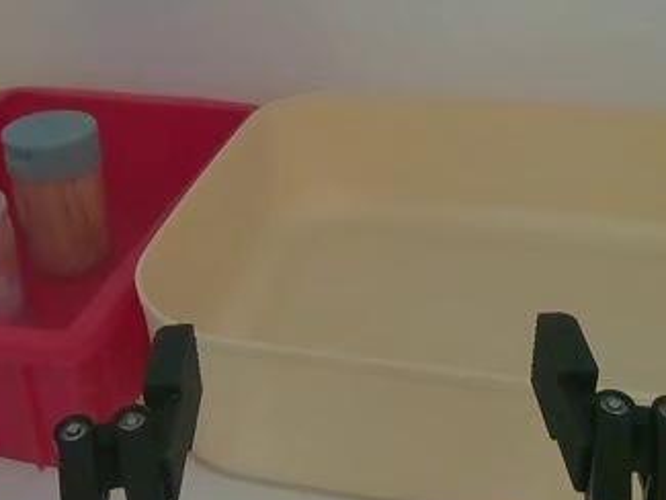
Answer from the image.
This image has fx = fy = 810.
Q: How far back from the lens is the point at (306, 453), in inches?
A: Approximately 12.4in.
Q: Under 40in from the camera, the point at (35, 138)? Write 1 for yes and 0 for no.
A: 1
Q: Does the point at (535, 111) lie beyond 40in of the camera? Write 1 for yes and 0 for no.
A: 0
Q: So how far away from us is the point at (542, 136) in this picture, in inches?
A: Approximately 18.7in.
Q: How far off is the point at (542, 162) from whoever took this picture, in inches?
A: Approximately 18.9in.
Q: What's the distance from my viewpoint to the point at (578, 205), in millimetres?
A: Approximately 487mm.
